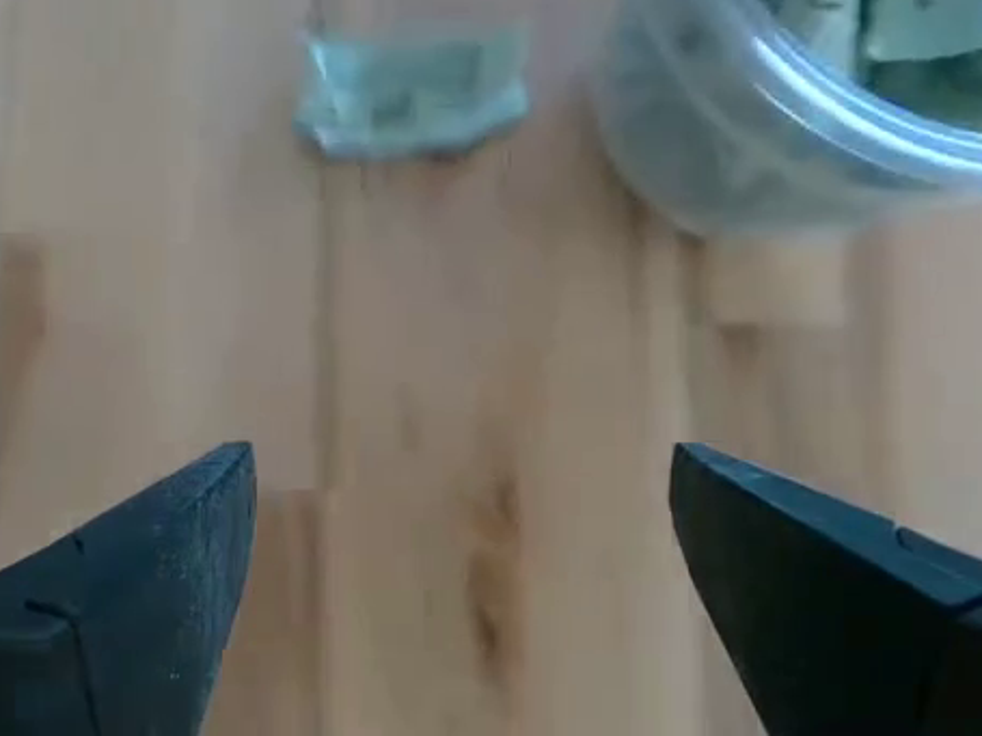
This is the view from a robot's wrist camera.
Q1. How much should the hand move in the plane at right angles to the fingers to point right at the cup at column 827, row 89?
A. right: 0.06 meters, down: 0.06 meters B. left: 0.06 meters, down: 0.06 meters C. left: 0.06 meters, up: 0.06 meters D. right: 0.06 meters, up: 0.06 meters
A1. D

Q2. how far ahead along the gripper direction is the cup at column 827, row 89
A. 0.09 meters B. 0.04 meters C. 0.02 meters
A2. C

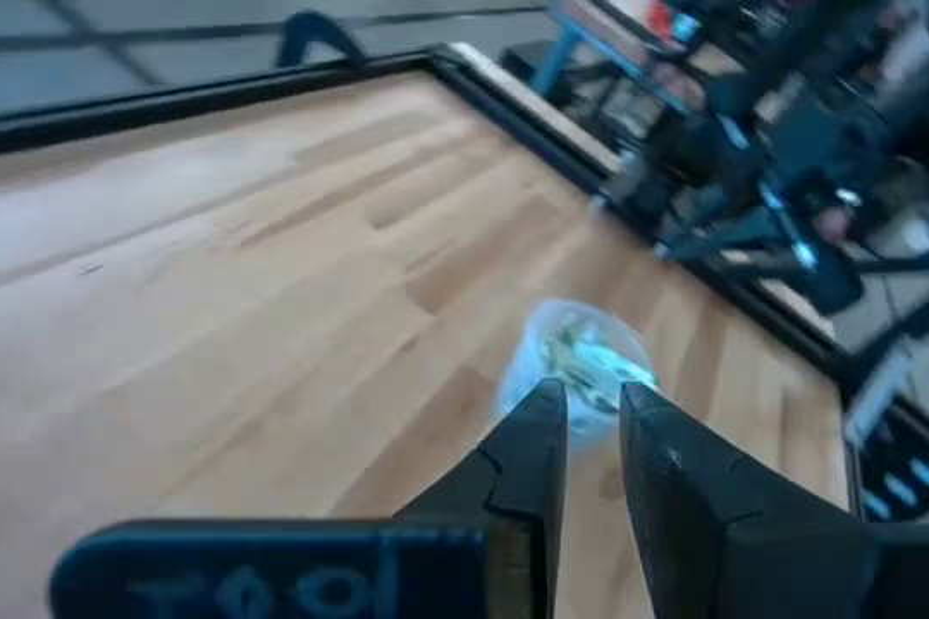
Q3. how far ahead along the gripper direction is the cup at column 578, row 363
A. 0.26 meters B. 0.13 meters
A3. A

